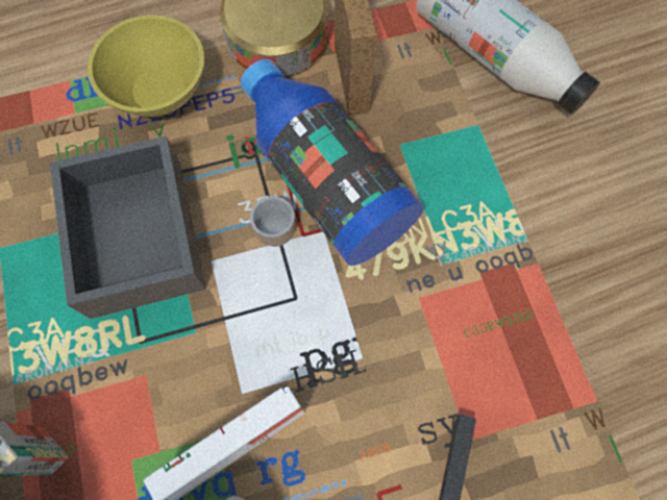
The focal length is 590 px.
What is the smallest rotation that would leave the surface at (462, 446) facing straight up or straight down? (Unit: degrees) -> 0
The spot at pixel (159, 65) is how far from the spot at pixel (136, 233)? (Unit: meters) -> 0.143
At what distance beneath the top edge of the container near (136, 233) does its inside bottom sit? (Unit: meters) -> 0.032
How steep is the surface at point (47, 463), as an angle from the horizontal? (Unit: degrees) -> 90
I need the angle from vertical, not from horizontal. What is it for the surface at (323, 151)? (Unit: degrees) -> 78
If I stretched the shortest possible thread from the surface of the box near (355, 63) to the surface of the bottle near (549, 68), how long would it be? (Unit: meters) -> 0.053
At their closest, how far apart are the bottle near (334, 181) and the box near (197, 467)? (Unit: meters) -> 0.089
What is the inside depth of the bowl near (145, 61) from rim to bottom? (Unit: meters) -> 0.033
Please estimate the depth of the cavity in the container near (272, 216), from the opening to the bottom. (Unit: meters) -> 0.018
